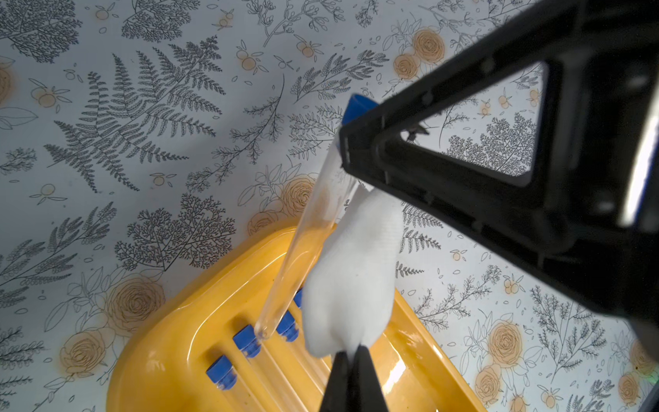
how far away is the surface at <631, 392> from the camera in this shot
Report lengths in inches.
about 10.0 in
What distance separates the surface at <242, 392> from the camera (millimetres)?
about 200 mm
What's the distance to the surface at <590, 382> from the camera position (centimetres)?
about 25.0 cm
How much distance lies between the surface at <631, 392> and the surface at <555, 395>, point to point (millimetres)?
about 101 mm
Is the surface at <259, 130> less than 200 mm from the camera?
no
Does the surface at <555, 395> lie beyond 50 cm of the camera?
no
